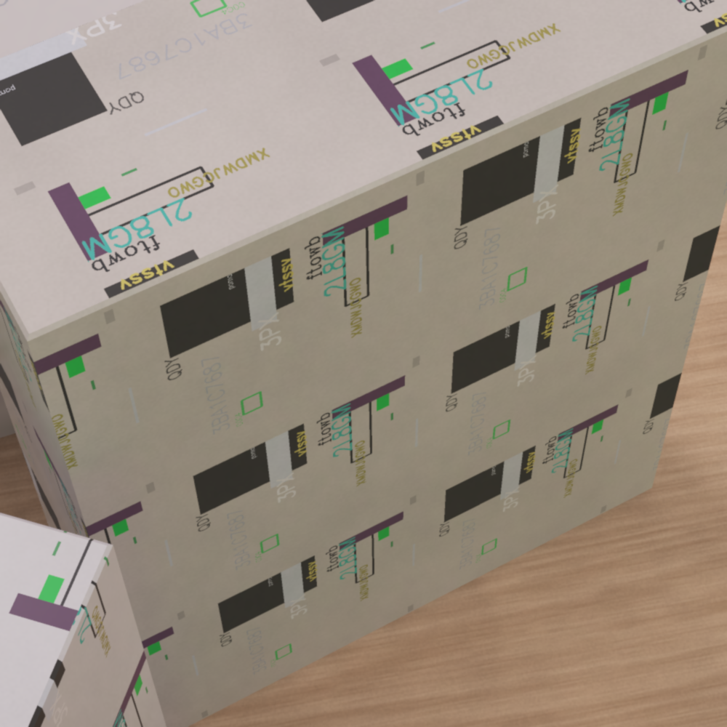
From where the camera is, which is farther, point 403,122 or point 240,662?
point 240,662

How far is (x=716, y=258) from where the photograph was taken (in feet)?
1.834

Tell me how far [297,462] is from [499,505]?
0.092m

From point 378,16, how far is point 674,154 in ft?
0.234

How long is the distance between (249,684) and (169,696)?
28 mm

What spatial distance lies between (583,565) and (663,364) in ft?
0.255

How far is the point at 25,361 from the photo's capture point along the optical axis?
1.083ft

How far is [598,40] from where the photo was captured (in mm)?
343

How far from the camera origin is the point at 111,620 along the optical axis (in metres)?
0.350

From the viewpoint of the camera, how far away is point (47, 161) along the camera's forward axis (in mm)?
329

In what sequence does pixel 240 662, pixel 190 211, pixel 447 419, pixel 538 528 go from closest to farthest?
pixel 190 211 → pixel 447 419 → pixel 240 662 → pixel 538 528

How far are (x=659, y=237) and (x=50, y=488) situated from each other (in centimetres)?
15.2

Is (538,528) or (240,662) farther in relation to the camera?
(538,528)

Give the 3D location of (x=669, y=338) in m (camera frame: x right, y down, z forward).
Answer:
(0.076, -0.006, 0.441)

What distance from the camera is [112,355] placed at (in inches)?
12.78

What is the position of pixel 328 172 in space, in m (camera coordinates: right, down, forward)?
(-0.006, -0.035, 0.327)

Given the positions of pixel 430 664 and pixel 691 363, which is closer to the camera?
pixel 430 664

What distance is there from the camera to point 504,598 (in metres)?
0.497

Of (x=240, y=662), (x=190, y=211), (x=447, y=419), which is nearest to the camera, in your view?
(x=190, y=211)

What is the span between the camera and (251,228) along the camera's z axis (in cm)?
32.0

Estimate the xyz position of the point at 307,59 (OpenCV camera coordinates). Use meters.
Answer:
(-0.011, -0.059, 0.342)

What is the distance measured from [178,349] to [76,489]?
4.1 cm

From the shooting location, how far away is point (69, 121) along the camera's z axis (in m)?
0.334
